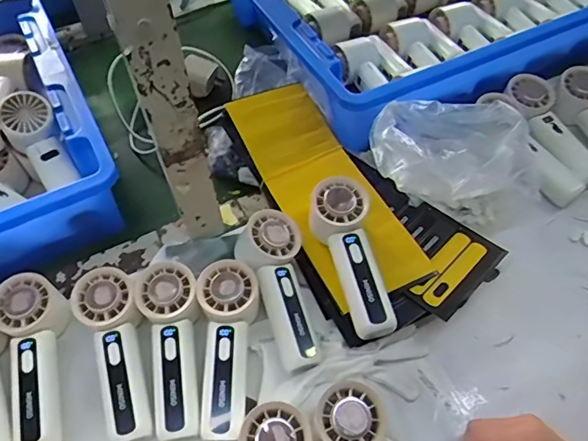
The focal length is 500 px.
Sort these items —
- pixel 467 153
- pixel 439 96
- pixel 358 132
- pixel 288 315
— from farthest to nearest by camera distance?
pixel 439 96, pixel 358 132, pixel 467 153, pixel 288 315

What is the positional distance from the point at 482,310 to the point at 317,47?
0.361 metres

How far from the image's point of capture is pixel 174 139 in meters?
0.431

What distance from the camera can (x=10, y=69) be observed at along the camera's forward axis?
63.1cm

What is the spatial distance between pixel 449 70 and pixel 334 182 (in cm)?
25.1

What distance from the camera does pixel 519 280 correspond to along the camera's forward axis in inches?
22.14

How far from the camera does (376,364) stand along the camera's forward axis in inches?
18.96

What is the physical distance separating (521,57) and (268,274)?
500 millimetres

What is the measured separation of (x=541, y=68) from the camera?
842mm

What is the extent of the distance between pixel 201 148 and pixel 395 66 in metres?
0.380

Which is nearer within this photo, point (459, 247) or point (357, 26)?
point (459, 247)

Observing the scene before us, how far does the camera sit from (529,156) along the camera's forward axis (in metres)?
0.619

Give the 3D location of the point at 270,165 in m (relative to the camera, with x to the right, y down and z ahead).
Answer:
(-0.028, -0.064, 0.590)

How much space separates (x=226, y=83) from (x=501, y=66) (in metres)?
0.385

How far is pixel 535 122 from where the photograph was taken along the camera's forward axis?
0.672 m

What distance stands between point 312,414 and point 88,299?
0.756 ft

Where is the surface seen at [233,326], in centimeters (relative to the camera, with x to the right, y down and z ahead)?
(-5.7, 10.0, 47.1)

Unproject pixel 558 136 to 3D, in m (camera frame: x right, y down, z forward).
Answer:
(0.355, -0.112, 0.675)

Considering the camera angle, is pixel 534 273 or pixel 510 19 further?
pixel 510 19

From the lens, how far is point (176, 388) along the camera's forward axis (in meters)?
0.440

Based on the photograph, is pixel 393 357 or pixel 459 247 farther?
pixel 459 247

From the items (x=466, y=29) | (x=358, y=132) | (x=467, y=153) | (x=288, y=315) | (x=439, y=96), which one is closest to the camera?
(x=288, y=315)

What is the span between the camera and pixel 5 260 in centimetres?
52.1
